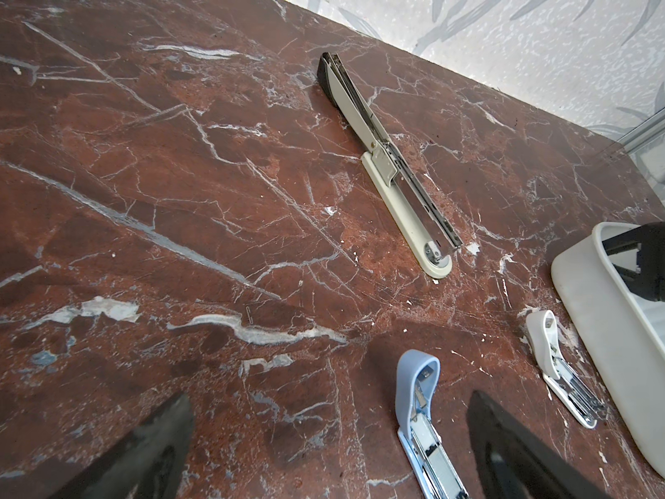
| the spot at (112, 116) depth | 24 centimetres |
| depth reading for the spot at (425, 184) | 34 centimetres |
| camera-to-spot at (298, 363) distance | 20 centimetres |
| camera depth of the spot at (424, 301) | 26 centimetres |
